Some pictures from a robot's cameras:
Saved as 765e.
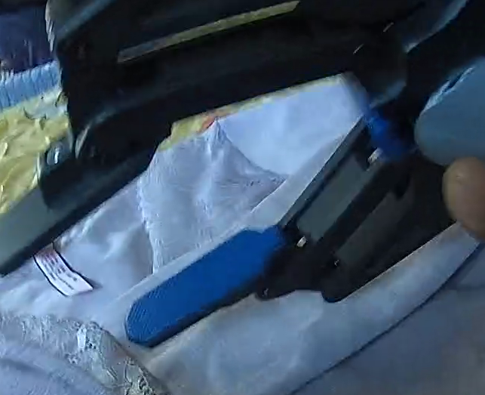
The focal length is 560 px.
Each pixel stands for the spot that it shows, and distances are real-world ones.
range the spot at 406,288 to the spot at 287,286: 2.3 inches
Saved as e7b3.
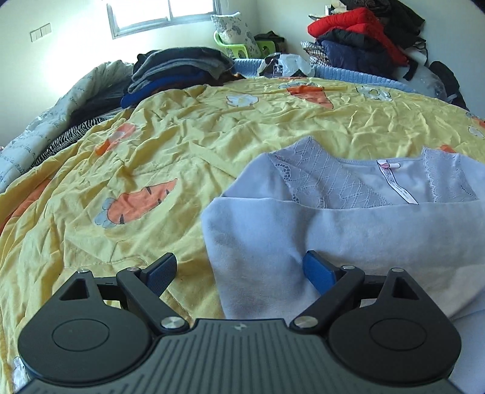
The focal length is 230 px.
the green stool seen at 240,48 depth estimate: 62.5 inches
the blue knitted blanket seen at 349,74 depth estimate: 22.7 inches
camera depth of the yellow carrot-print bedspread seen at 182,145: 11.2 inches
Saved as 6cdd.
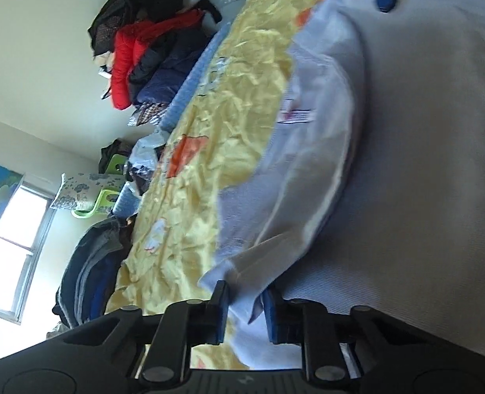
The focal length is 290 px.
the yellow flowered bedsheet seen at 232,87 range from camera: 16.5 inches
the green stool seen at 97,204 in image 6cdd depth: 72.2 inches
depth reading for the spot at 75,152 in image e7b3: 15.5 inches
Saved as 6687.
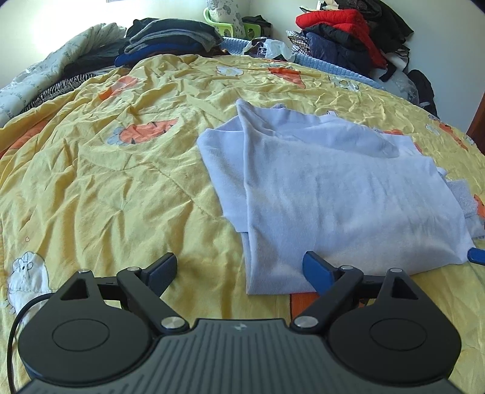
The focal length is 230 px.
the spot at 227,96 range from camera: 12.7 inches
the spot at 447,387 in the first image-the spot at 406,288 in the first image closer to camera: the spot at 447,387 in the first image
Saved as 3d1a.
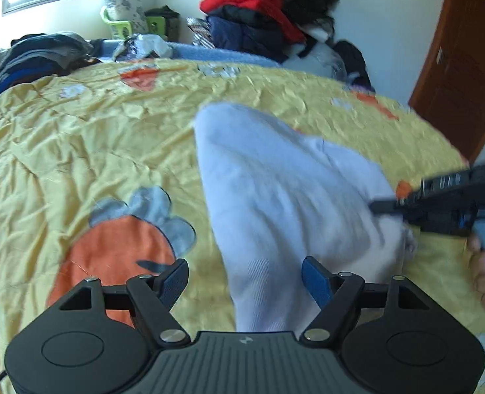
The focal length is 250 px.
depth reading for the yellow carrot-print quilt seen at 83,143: 9.6 inches
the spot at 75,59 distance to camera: 18.1 inches
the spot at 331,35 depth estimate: 58.7 inches
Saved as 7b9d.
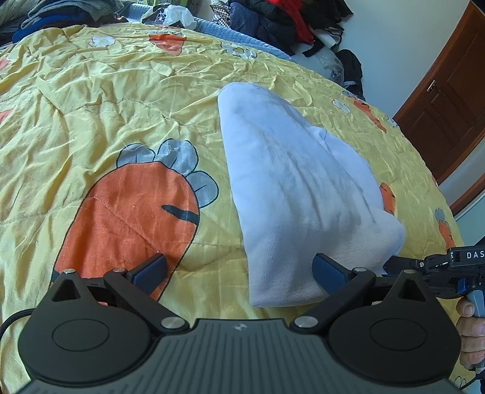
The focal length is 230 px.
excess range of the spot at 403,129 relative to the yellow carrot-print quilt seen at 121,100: 56.1 inches
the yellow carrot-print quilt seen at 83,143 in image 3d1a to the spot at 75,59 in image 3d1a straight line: 17.7 inches
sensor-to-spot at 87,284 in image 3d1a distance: 3.2 inches
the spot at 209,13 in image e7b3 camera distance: 65.2 inches
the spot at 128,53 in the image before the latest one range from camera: 23.1 inches
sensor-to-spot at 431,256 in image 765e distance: 8.1 inches
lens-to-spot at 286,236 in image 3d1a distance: 6.7 inches
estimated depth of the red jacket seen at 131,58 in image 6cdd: 52.2 inches
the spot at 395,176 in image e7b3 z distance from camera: 7.8 inches
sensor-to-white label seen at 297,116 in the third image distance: 9.4 inches
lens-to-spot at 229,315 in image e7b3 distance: 4.7 inches
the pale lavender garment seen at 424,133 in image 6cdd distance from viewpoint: 5.0 inches
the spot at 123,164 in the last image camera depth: 6.8 inches
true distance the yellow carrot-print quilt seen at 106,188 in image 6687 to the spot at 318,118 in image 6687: 11.2 inches
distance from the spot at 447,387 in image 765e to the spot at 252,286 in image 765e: 2.9 inches
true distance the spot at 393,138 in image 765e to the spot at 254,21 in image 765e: 1.8 inches
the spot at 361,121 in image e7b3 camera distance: 12.1 inches
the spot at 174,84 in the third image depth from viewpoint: 52.1 inches
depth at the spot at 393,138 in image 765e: 5.3 inches
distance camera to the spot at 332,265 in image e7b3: 4.2 inches
